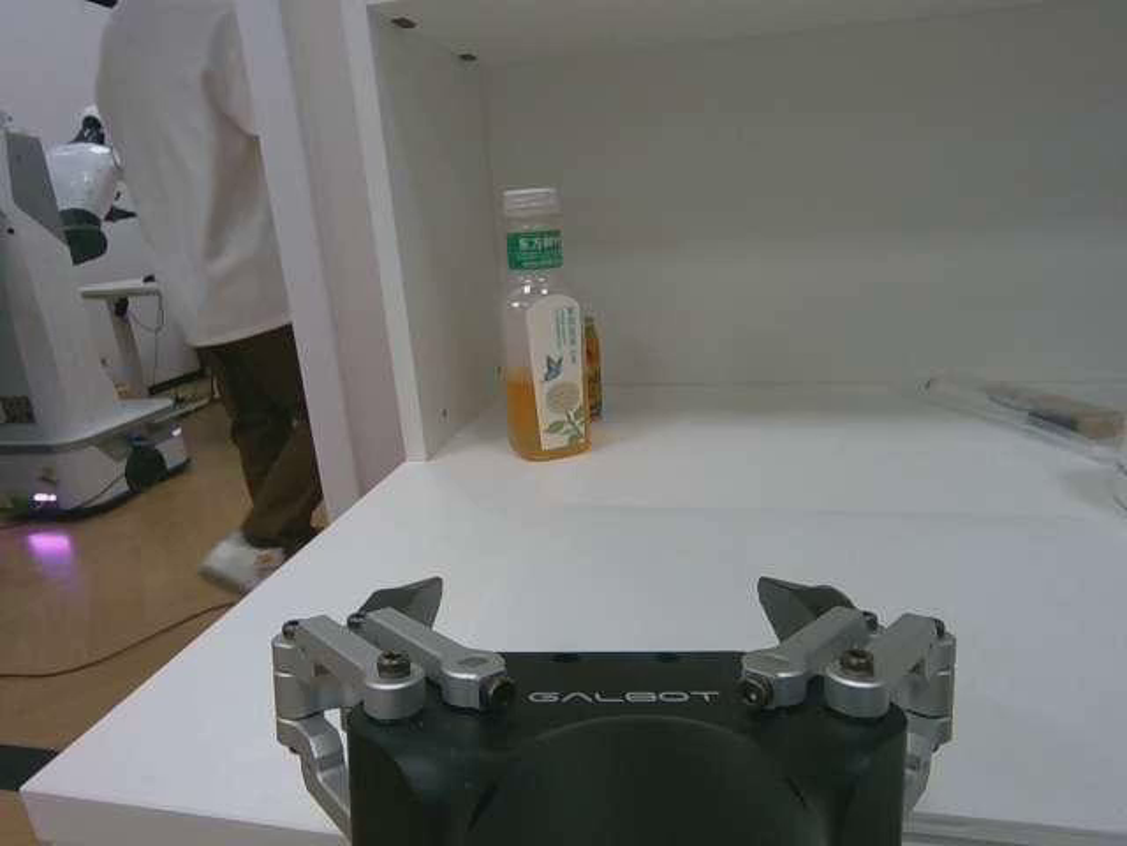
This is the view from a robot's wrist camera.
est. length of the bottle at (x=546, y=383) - 20.3 cm
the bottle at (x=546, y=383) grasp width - 5.9 cm
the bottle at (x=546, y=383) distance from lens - 52.7 cm
